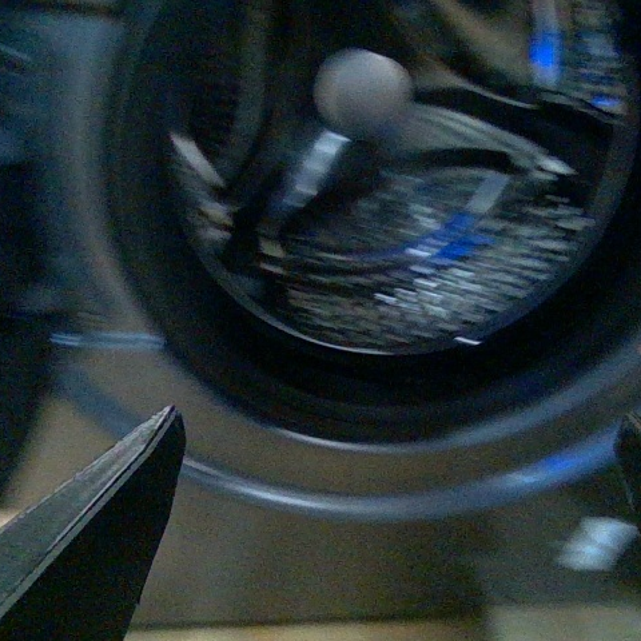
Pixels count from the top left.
Is the washing machine at (x=374, y=394) less than 0.8 m from the gripper's fingertips? (yes/no)
yes
